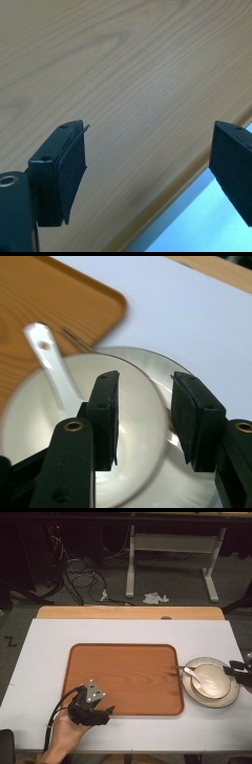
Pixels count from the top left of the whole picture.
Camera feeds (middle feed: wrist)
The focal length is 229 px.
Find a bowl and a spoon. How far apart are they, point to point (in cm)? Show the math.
Bowl: at (33, 429), depth ≈ 17.0 cm
Spoon: at (47, 361), depth ≈ 17.3 cm
Offset in the image plane ≈ 5.2 cm
Depth offset = 17.3 − 17.0 = 0.3 cm
Total distance = √(offset in the image plane² + depth offset²) = √(5.2² + 0.3²) = 5.2 cm
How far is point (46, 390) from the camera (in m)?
0.175
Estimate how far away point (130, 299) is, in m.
0.321
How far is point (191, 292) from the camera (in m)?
0.333
